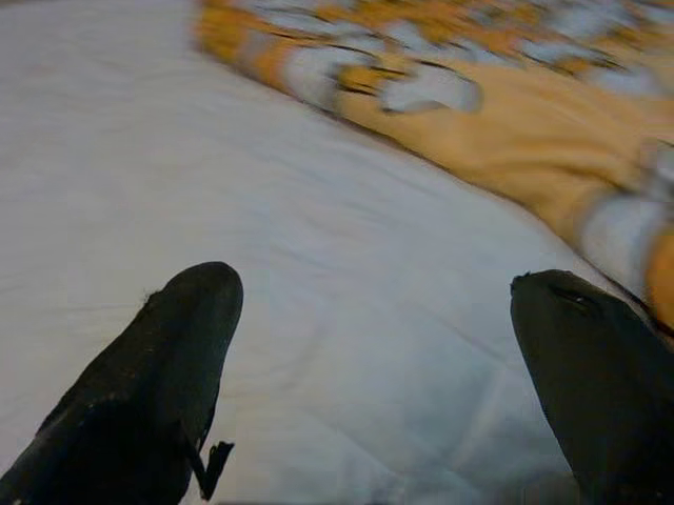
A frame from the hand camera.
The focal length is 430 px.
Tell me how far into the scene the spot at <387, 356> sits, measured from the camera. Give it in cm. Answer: The depth is 30.9cm.
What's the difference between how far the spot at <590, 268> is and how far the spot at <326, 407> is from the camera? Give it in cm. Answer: My estimate is 6.4cm.
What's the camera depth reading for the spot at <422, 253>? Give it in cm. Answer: It's roughly 36.7cm from the lens.
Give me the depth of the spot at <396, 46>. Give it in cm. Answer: Approximately 66.6cm.
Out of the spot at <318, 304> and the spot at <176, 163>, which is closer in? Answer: The spot at <318, 304> is closest.
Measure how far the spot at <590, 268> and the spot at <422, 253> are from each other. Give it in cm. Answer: The distance is about 13.8cm.
